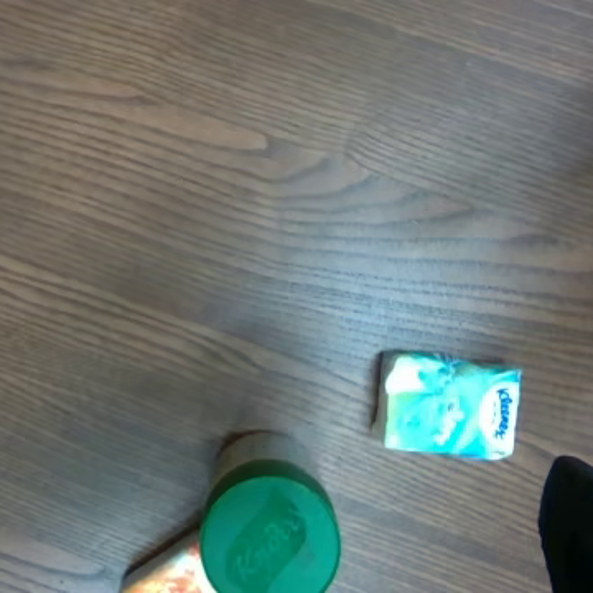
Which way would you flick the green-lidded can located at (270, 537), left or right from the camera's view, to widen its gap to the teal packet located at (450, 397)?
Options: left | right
left
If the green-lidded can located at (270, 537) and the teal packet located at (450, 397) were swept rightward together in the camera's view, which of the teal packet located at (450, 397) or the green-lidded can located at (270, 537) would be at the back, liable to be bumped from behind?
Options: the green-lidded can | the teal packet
the green-lidded can
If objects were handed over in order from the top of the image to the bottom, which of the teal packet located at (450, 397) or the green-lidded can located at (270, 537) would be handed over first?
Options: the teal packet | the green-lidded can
the teal packet
